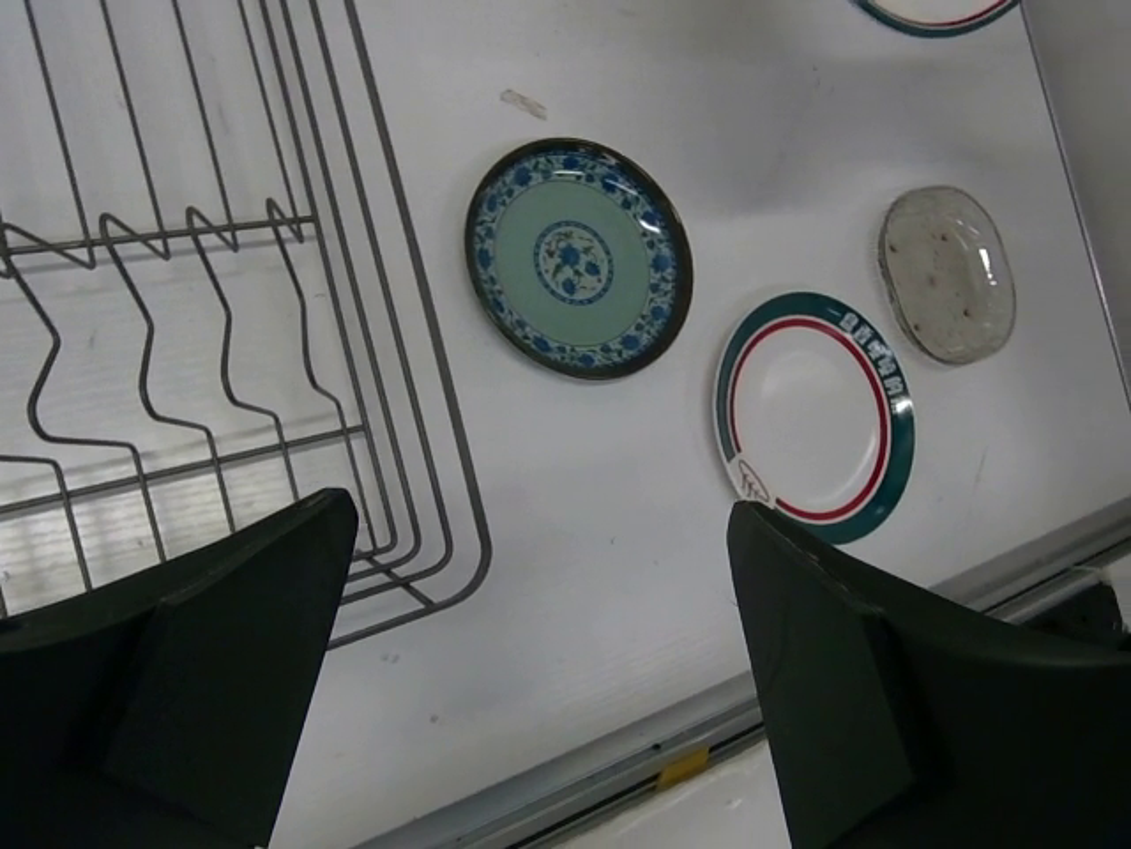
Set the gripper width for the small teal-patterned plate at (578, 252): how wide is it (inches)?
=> Around 5.8 in across.
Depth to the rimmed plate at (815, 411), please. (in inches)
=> Around 19.3 in.
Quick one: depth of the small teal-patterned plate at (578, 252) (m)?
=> Maybe 0.431 m.
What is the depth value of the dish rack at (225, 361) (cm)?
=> Roughly 34.6 cm from the viewpoint.
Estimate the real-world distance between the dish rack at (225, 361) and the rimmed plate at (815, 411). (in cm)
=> About 37.7 cm, straight-line.
